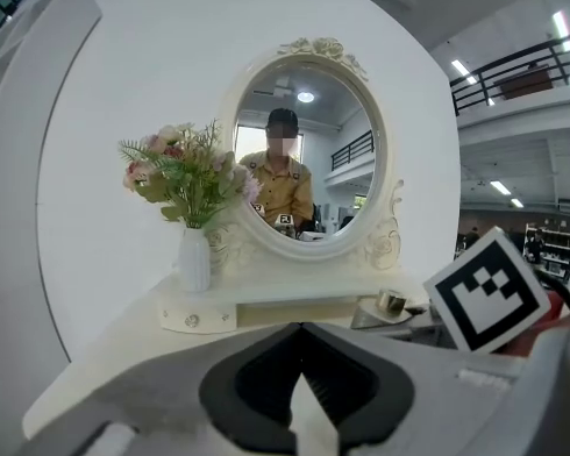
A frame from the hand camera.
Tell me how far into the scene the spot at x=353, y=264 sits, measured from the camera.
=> 49.5 centimeters
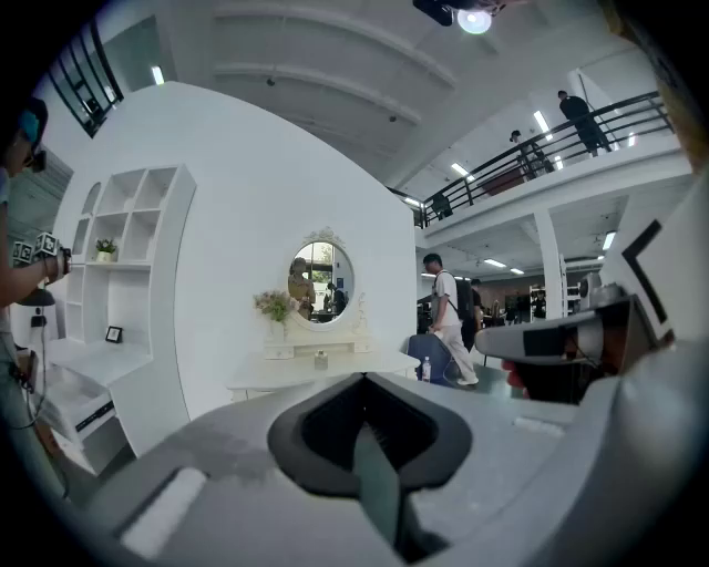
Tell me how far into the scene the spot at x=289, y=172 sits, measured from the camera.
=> 105.1 centimeters
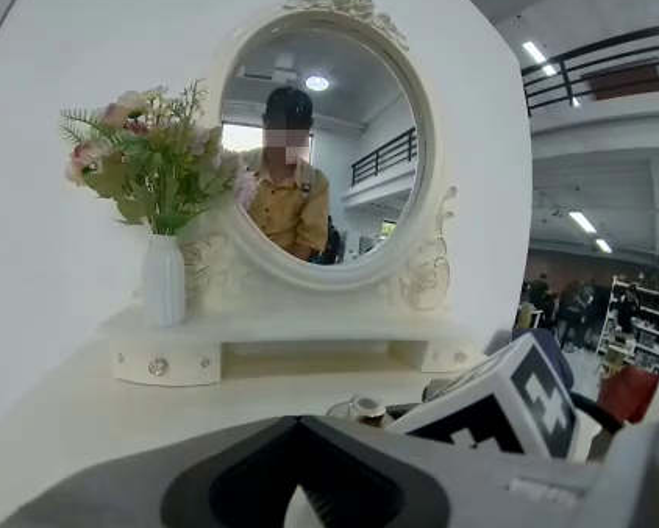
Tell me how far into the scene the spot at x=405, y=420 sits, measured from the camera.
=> 10.4 centimeters
